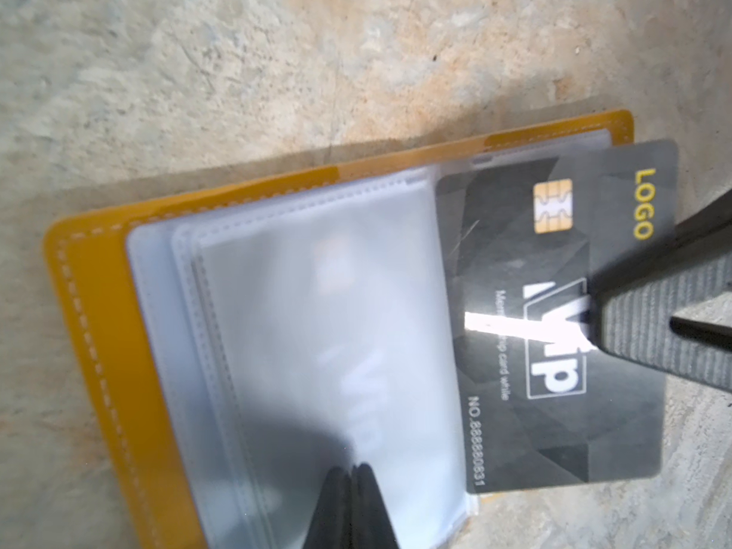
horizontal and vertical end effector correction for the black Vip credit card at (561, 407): 0.056 m to the right, 0.005 m up
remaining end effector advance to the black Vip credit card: 0.016 m
